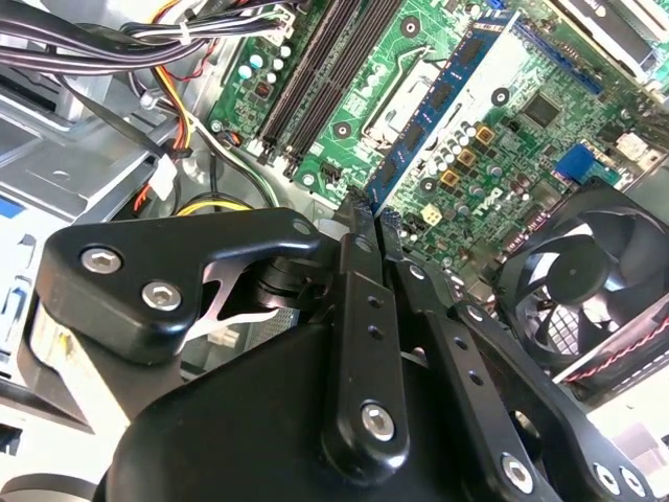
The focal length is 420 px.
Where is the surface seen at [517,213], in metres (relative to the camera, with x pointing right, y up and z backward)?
(0.141, 0.027, -0.314)

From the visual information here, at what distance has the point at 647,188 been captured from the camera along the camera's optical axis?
0.821 feet

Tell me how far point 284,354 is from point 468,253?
0.282 metres

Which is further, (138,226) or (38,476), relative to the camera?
(38,476)

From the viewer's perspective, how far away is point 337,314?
0.289ft

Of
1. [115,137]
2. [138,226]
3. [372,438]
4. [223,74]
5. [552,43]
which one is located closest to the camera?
[372,438]

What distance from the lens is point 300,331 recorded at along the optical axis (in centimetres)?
8.5

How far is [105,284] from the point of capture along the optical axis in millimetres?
69

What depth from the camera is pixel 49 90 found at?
10.65 inches

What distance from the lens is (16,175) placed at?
15.6cm

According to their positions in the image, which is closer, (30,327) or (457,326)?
(30,327)

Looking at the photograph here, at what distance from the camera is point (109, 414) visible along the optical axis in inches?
2.58

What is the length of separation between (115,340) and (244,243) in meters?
0.036

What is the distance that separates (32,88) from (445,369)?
31.6cm

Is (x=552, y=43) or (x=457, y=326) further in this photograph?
(x=552, y=43)

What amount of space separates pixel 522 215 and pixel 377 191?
0.191 m

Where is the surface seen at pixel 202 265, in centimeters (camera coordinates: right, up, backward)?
(-2.6, -0.3, -8.4)

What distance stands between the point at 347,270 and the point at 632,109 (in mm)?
237

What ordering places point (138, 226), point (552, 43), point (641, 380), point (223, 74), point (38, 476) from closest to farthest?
point (138, 226), point (641, 380), point (552, 43), point (223, 74), point (38, 476)

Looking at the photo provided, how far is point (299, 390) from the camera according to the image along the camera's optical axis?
0.071 m

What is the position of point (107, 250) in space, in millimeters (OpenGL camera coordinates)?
(-42, 0, -76)

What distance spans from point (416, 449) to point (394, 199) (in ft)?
0.824

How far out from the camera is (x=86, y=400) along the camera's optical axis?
0.071 metres
